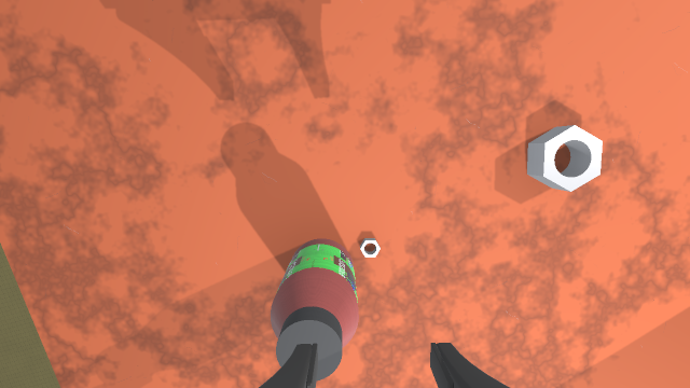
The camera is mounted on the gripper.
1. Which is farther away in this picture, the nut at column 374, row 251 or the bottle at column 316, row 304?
the nut
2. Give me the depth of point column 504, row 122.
9.4 in
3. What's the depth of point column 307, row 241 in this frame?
9.8 in
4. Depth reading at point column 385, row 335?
10.2 in
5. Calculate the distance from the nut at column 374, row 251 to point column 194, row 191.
5.5 in
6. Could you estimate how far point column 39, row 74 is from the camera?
9.1 in
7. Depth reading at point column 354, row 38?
9.1 in
